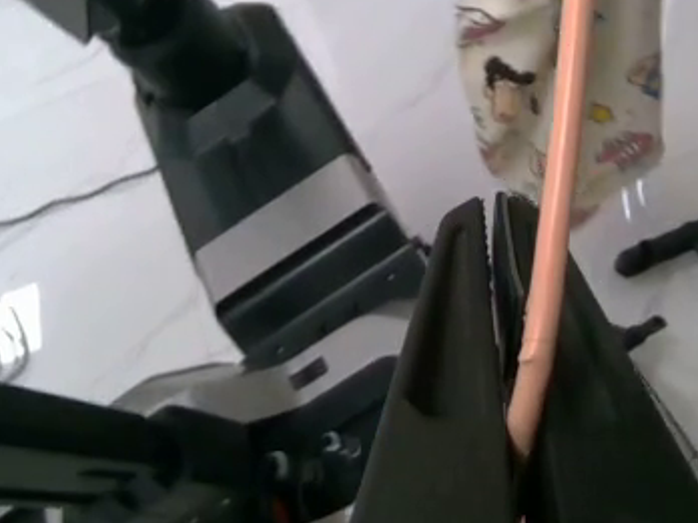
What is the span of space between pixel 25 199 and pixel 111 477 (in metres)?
1.355

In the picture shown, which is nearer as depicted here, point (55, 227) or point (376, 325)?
point (376, 325)

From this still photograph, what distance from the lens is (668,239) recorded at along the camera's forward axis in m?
1.036

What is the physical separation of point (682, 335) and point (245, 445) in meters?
0.870

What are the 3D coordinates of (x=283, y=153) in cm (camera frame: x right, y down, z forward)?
(-4.9, -8.5, 51.7)

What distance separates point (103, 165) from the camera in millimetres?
1466

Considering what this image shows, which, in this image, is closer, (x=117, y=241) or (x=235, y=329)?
(x=235, y=329)

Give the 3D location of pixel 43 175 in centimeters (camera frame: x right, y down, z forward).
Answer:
(-66.1, -19.1, 150.7)

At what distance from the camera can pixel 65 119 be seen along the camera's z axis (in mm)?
1569

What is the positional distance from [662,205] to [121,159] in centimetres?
111.1

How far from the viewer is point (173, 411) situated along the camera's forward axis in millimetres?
326

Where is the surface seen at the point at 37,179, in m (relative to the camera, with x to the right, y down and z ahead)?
(-0.675, -0.183, 1.510)

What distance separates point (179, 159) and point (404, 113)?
854 mm

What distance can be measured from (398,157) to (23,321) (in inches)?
31.27

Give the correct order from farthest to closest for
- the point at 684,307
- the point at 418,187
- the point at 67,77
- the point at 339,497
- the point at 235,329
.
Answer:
the point at 67,77
the point at 418,187
the point at 684,307
the point at 235,329
the point at 339,497

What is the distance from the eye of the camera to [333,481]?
41.5cm

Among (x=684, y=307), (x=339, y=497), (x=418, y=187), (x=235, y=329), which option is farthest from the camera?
(x=418, y=187)

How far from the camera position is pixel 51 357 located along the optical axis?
128.9cm

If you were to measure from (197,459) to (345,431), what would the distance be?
5.27 inches

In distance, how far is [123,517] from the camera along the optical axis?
316mm

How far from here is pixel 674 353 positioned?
3.223 feet

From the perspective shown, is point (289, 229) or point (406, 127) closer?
point (289, 229)

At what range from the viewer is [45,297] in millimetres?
1354
